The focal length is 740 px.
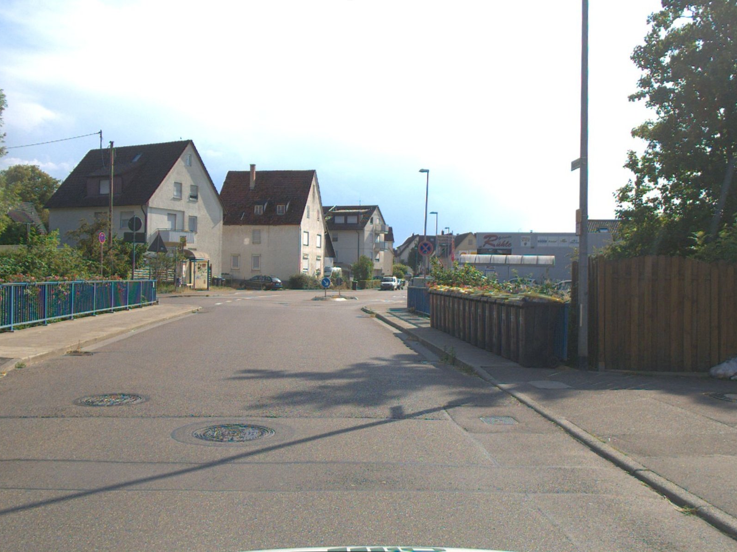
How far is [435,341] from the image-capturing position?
54.6 ft

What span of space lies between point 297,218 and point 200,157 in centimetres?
1674

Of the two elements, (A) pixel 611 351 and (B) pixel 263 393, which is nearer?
(B) pixel 263 393

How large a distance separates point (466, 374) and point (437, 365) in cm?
157

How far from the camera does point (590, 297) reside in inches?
513

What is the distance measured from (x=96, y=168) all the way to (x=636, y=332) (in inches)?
2476

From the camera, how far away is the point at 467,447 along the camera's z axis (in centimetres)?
706

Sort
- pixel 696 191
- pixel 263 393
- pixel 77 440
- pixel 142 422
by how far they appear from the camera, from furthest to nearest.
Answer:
pixel 696 191 > pixel 263 393 > pixel 142 422 > pixel 77 440

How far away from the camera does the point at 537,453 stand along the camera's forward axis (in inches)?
273

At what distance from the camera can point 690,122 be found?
22.7 metres

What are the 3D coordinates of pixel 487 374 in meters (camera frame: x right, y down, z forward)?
(1.84, 1.46, 11.56)

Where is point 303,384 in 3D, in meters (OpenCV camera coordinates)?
(-0.90, 1.44, 10.31)

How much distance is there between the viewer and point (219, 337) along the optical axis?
1691cm

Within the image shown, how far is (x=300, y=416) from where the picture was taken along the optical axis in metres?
8.27

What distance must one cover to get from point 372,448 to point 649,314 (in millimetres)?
7047

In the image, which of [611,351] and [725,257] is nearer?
[611,351]

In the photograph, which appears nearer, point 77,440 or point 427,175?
point 77,440

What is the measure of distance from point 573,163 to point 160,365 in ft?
24.6

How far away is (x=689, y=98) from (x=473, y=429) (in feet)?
61.4

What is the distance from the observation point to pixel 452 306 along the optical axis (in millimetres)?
18250

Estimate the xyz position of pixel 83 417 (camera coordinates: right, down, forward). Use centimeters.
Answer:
(-305, 145, 787)

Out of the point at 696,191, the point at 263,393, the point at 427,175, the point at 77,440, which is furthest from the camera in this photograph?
the point at 427,175

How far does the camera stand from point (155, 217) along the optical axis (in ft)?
199
